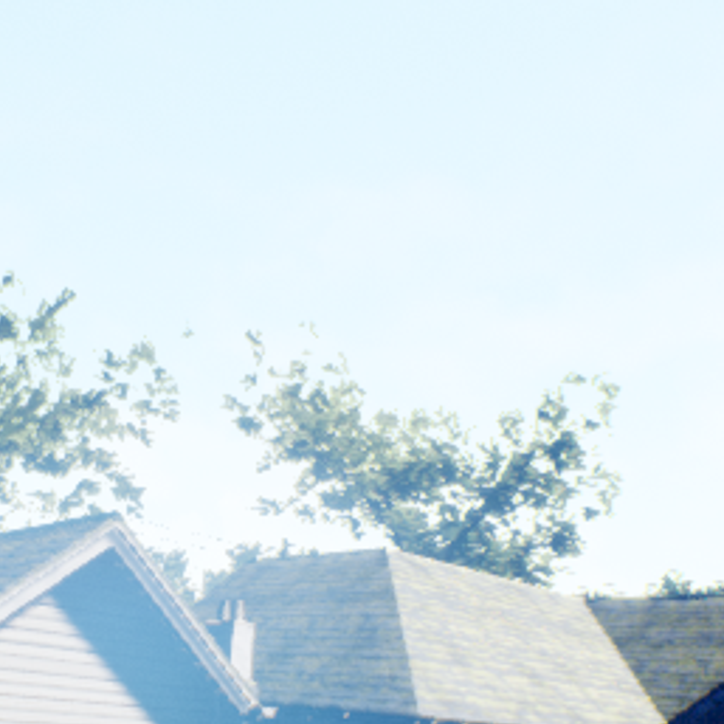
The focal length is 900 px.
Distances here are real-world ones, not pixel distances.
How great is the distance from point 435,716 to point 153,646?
6.41 meters

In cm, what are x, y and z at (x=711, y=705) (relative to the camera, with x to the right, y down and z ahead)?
(813, 837, 2279)

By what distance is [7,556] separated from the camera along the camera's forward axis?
39.6ft

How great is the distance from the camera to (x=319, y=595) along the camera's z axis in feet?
76.2

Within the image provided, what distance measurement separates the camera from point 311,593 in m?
23.6

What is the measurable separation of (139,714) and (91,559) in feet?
7.74

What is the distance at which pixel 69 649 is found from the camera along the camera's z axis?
446 inches

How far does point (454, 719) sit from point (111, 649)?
7731 millimetres

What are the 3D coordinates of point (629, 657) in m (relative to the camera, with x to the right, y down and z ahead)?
(7.54, 8.74, 27.36)

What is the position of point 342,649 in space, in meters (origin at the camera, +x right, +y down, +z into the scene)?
(-0.42, 6.45, 19.75)

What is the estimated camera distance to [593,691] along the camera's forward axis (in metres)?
23.1

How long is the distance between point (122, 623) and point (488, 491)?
117ft

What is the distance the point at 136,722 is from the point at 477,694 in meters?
8.89

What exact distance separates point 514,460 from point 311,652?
29.3 metres

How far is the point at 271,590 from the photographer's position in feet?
81.7

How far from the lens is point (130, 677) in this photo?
1197 centimetres

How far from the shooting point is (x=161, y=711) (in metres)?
12.2

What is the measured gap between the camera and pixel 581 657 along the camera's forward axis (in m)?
25.3
